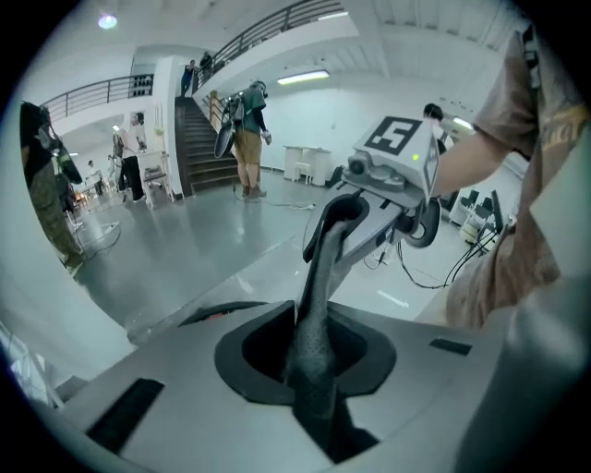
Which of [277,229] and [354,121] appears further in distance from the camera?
[354,121]

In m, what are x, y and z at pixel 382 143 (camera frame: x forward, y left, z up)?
(0.122, -0.091, 0.097)

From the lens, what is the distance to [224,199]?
1.773 metres

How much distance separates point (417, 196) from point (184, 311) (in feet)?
3.102

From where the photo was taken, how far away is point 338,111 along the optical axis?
2.255m

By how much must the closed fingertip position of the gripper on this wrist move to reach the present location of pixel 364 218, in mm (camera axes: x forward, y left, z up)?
(24, -59, 69)

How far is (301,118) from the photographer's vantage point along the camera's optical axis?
2.723m

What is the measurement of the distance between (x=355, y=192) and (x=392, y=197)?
46mm

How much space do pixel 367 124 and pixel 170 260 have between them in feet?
11.343

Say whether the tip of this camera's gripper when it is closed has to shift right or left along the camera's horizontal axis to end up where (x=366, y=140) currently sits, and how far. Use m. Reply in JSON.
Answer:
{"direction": "right", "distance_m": 0.071}

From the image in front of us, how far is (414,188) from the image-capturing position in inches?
4.45

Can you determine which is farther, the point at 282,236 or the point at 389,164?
the point at 282,236

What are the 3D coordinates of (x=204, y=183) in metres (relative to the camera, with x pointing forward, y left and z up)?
(2.034, 1.602, 0.857)

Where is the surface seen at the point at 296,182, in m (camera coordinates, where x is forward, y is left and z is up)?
(2.894, 0.039, 1.104)

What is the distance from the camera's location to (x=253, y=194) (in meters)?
1.917

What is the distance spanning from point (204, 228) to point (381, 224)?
4.626 ft

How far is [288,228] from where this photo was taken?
129.3 centimetres

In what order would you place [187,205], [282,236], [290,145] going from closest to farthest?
1. [282,236]
2. [187,205]
3. [290,145]

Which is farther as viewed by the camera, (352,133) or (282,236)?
(352,133)

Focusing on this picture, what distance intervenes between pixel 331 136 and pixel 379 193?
127.35 inches

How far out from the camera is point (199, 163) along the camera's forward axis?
212.0cm

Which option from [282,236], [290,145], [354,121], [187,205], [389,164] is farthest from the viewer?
[290,145]

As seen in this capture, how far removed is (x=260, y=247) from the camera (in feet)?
3.385

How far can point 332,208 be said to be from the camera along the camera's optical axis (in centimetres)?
17.7

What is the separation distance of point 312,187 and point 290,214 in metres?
1.340

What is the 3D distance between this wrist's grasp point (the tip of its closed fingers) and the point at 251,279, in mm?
754

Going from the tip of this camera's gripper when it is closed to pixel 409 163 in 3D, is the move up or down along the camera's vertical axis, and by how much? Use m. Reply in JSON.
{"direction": "up", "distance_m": 0.119}
